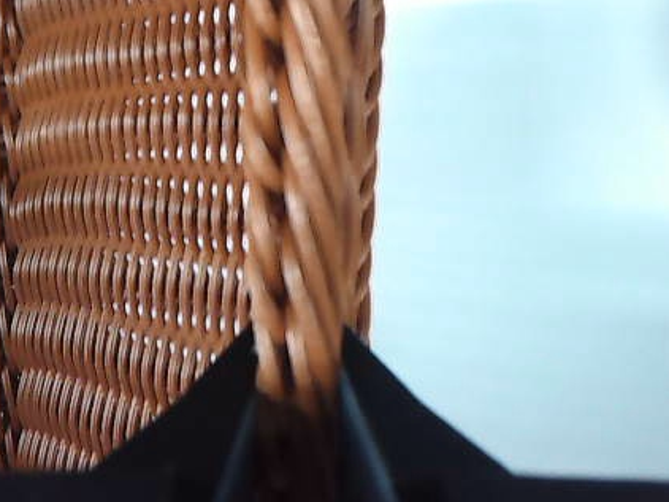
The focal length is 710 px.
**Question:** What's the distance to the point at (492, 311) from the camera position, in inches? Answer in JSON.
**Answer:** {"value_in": 13.4}

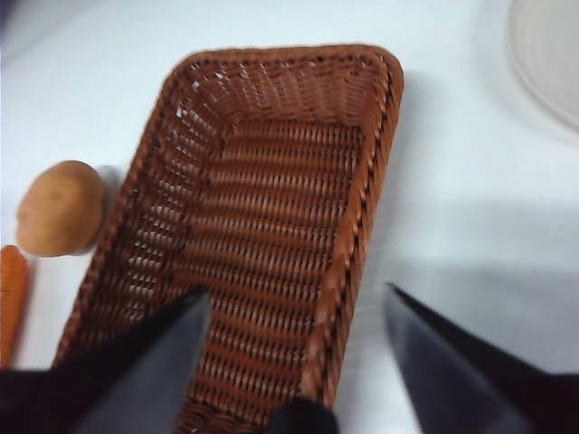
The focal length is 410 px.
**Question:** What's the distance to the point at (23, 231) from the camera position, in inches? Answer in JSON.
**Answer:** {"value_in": 13.4}

